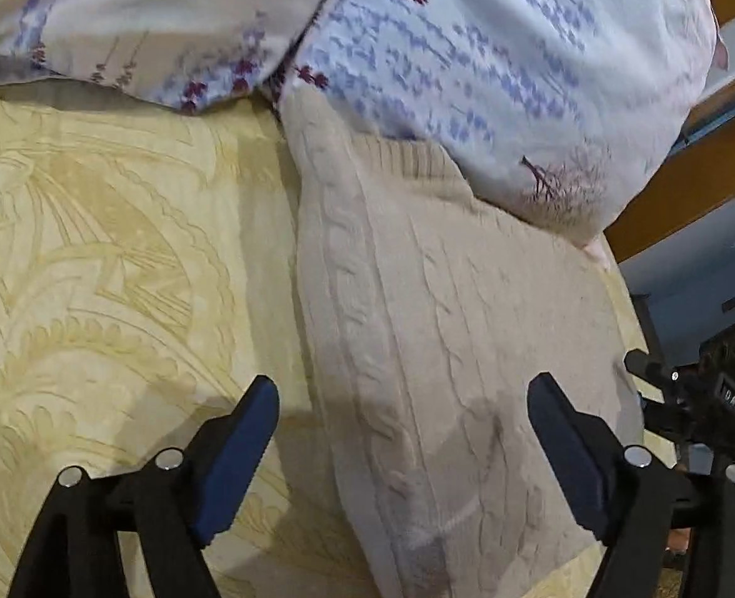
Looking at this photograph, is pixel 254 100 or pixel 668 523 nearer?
pixel 668 523

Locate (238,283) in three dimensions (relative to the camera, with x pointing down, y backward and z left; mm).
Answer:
(-6, -152, 53)

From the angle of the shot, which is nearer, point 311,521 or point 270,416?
point 270,416

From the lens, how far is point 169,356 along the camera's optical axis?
12.5 centimetres

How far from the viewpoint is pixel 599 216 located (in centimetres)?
32.0

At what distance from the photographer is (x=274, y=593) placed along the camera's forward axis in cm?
10.8

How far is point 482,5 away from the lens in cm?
15.3

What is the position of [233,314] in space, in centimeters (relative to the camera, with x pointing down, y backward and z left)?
(0.6, -14.6, 5.3)

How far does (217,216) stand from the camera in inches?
6.17

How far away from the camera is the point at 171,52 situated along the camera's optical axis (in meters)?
0.129

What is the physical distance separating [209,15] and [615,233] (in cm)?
178.3

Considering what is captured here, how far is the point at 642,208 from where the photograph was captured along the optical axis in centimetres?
133.5

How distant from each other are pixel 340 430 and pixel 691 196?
1756mm

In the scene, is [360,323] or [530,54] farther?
[530,54]

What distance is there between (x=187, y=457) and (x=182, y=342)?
0.204ft

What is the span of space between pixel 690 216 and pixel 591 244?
128.6 cm

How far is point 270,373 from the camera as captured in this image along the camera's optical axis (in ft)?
0.480

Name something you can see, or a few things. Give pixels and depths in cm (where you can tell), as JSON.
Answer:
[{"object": "yellow bedspread", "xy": [63, 275]}, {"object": "floral pillow", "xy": [469, 36], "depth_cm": 16.7}, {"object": "beige knit garment", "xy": [444, 351]}]
